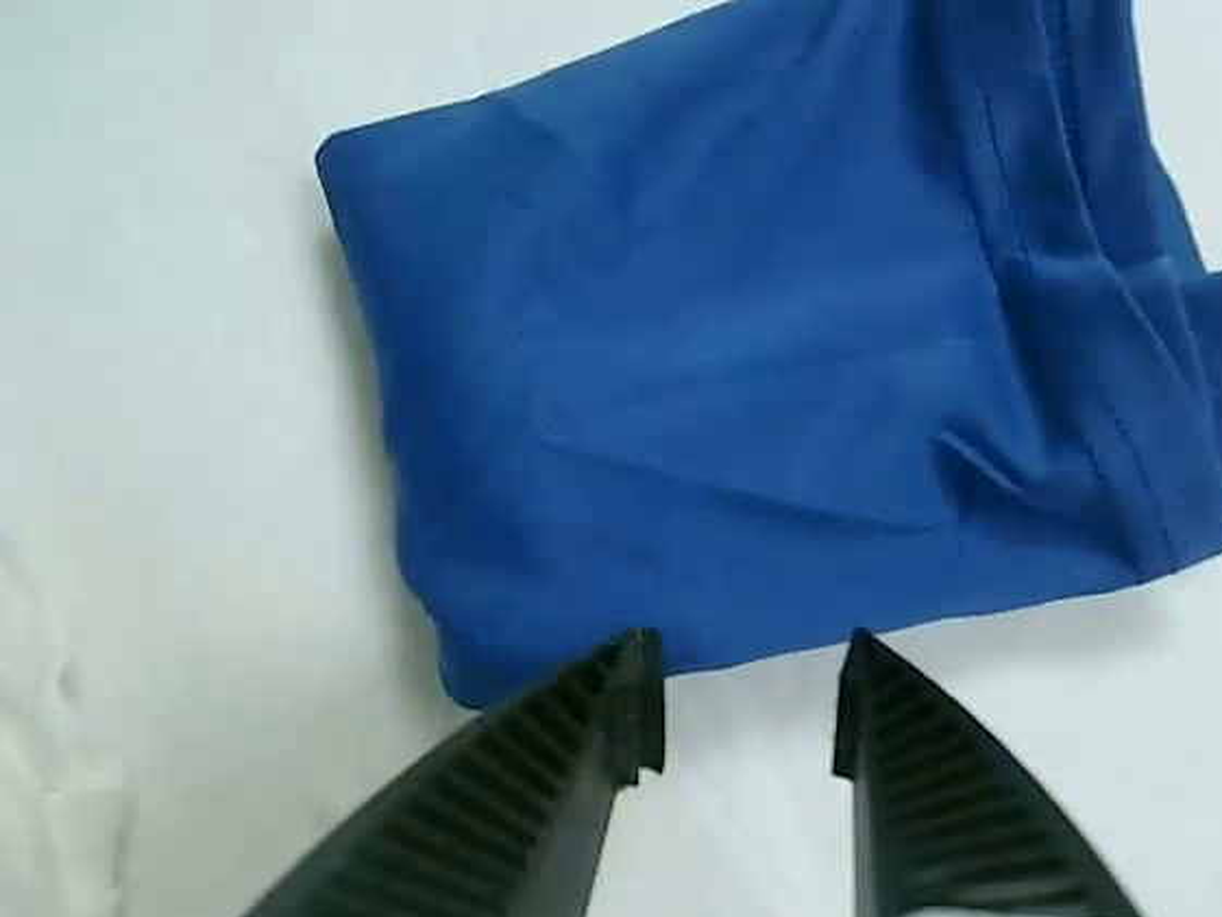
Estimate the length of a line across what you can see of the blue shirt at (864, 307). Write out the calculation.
Real size ≈ 15.6 cm
Opposite edges: (383, 408), (1193, 239)
Size in the image = sqrt((1193 - 383)^2 + (408 - 239)^2) = 827 px
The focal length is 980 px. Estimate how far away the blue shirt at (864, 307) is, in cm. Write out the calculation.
Depth = focal length * real size / size in the image = 980 * 15.6 / 827 = 18.5 cm
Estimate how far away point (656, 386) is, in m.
0.17
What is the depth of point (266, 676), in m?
0.20
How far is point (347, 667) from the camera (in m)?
0.20
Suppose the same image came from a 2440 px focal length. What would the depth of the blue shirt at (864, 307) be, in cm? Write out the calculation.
Depth = focal length * real size / size in the image = 2440 * 15.6 / 827 = 46.0 cm
